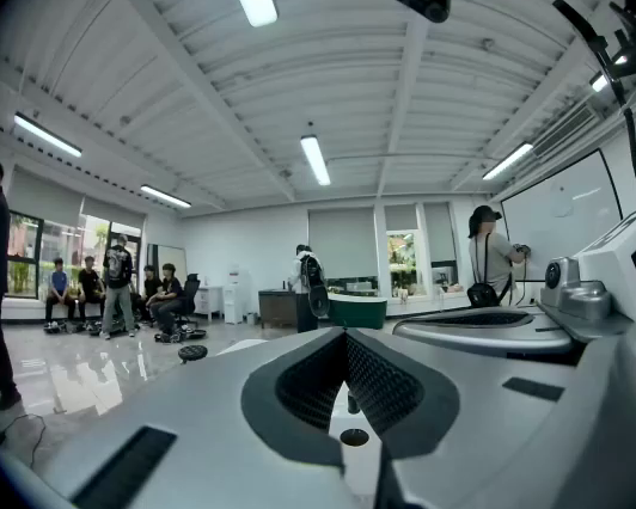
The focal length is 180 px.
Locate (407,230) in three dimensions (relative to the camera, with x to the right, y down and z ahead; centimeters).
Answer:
(200.9, -54.2, 374.2)

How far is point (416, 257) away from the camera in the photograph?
12.112 ft

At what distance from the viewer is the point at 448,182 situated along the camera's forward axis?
322.1cm

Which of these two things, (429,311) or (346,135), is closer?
(346,135)

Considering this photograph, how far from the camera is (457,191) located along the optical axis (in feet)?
10.63

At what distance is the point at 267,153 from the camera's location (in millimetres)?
2548

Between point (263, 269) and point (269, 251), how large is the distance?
446 mm

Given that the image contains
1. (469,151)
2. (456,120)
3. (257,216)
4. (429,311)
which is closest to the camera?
(456,120)

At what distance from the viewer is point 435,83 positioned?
3.723 feet

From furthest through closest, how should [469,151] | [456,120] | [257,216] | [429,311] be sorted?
[257,216], [429,311], [469,151], [456,120]

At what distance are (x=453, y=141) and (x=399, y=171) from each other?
1.16 m

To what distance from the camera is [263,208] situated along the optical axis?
14.435 ft

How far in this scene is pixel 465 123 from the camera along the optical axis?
1.57m

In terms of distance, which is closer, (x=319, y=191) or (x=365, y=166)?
(x=365, y=166)

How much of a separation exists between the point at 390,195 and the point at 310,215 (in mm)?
1954

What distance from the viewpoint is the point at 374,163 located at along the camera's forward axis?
2792mm

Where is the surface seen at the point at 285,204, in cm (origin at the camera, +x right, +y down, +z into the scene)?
(-81.8, -120.3, 431.2)

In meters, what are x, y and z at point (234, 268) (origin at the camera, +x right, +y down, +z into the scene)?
(-1.993, 0.344, 4.226)

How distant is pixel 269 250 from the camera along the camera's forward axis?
4.28 m

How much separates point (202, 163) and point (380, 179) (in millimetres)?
3176

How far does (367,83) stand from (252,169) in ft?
7.65

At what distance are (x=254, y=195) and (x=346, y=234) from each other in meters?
2.36

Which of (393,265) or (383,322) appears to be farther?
(393,265)
